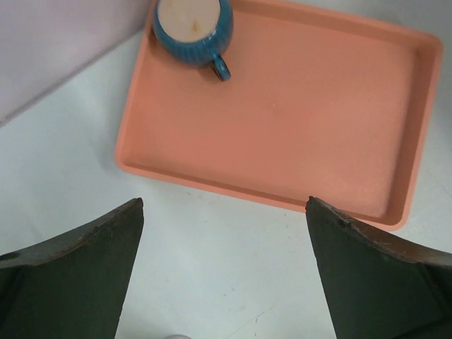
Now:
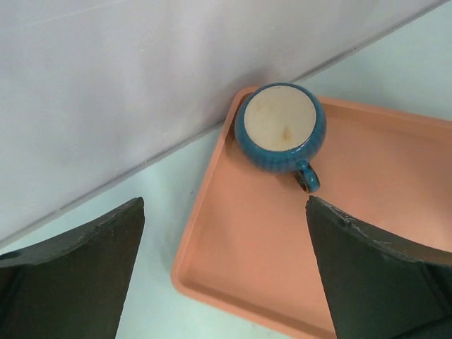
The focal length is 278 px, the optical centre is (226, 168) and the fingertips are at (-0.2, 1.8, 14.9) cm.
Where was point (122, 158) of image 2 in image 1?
[53, 66]
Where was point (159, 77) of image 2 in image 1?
out of view
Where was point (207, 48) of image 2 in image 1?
out of view
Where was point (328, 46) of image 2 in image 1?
out of view
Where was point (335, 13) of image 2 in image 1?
out of view
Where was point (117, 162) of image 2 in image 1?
[49, 70]
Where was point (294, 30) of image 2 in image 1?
out of view
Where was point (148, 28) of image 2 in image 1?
out of view
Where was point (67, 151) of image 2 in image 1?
out of view
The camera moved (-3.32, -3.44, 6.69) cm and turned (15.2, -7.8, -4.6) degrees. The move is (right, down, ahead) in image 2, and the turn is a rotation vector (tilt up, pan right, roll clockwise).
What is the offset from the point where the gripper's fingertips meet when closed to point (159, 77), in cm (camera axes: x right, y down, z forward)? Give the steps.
Match in image 1: out of view, so can't triangulate
Depth by eye ≈ 23.0 cm
Right of the camera = (x - centre x) × depth / focal length = (159 - 226) × 23.0 / 278 = -5.5 cm
Down from the camera = (y - centre y) × depth / focal length = (77 - 168) × 23.0 / 278 = -7.5 cm
Offset = (right, down, depth) - fingertips = (-5.5, -7.5, 23.0) - (-0.2, 1.8, 14.9) = (-5.3, -9.3, 8.1) cm
Would the fingertips close on that exact spot? no
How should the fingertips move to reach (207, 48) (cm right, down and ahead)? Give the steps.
Match in image 1: out of view, so can't triangulate
Depth by eye ≈ 22.7 cm
Right of the camera = (x - centre x) × depth / focal length = (207 - 226) × 22.7 / 278 = -1.6 cm
Down from the camera = (y - centre y) × depth / focal length = (48 - 168) × 22.7 / 278 = -9.8 cm
Offset = (right, down, depth) - fingertips = (-1.6, -9.8, 22.7) - (-0.2, 1.8, 14.9) = (-1.4, -11.6, 7.8) cm
Would the fingertips close on that exact spot? no
